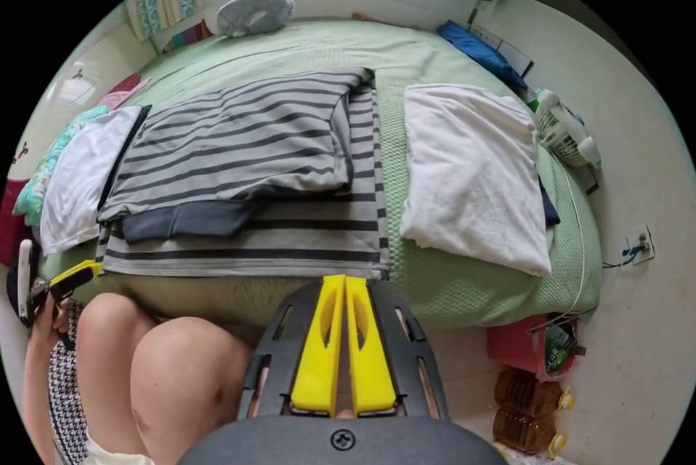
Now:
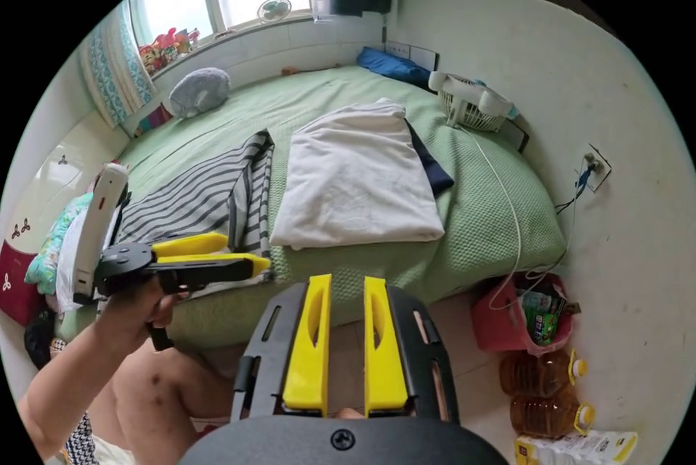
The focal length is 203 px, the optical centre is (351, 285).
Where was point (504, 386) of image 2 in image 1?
[497, 395]
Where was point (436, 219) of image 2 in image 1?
[547, 258]
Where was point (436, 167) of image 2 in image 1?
[545, 197]
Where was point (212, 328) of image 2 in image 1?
[269, 317]
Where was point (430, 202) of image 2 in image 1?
[543, 237]
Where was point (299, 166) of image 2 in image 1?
[431, 136]
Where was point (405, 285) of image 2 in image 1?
[503, 312]
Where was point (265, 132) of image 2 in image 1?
[368, 69]
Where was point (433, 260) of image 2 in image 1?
[529, 294]
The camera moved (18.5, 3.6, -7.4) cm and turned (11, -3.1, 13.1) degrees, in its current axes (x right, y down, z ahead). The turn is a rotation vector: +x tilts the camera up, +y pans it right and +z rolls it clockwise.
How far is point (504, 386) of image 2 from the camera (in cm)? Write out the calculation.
In image 1: (497, 395)
Lens distortion: too large to triangulate
Depth by eye ≈ 65.6 cm
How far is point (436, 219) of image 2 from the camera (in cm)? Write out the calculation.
In image 1: (547, 258)
Lens distortion: too large to triangulate
Depth by eye ≈ 30.8 cm
